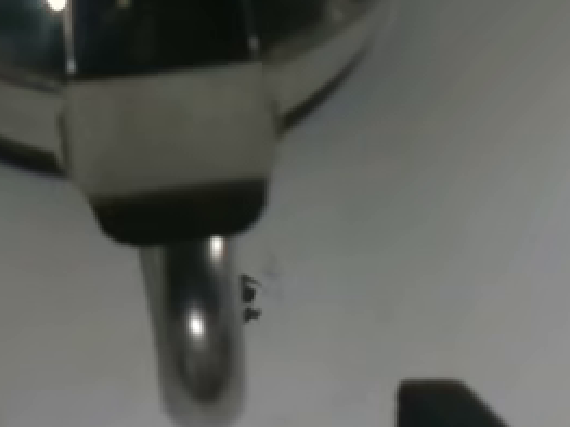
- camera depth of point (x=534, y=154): 220 millimetres
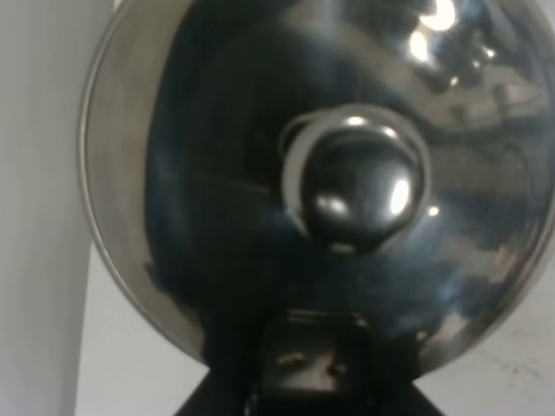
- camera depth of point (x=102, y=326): 352 millimetres
